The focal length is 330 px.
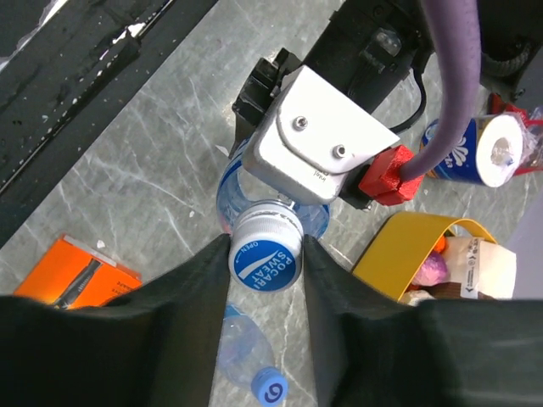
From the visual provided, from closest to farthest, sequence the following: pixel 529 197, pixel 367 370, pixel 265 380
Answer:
pixel 367 370 → pixel 265 380 → pixel 529 197

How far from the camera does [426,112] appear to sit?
21.31 inches

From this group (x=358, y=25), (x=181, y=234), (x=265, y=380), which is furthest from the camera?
(x=181, y=234)

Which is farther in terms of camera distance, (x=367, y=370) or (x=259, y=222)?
(x=259, y=222)

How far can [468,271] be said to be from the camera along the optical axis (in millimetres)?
461

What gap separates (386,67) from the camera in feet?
0.601

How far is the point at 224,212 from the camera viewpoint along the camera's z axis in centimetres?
17.3

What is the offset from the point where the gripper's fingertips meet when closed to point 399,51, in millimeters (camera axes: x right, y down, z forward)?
(70, -99, 27)

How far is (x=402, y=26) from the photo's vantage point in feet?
0.561

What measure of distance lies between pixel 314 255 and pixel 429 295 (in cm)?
40.3

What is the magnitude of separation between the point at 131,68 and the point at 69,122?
0.087 metres

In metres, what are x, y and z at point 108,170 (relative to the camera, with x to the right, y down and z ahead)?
(-0.187, -0.034, 0.366)

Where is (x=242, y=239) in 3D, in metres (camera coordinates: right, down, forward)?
(-0.013, 0.014, 0.127)

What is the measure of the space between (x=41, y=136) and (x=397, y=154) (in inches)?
14.05

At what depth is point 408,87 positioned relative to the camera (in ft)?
1.694

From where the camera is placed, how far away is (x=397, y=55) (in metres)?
0.178

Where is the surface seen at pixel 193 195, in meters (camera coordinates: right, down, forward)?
(-0.104, -0.008, 0.409)

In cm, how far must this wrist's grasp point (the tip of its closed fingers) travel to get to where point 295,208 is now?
2.1

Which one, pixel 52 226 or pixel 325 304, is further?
pixel 52 226

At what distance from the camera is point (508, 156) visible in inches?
18.86

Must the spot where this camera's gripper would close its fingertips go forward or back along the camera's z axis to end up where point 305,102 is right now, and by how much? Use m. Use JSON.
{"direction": "back", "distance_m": 0.019}

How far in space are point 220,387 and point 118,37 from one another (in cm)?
46.8

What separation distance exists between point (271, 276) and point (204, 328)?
0.039 m

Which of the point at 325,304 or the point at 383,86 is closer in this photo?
the point at 325,304

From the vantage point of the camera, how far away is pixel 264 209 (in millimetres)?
140

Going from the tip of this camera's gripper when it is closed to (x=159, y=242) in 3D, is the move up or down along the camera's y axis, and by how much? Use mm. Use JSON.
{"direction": "down", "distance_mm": 30}

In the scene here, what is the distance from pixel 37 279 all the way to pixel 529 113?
747 mm
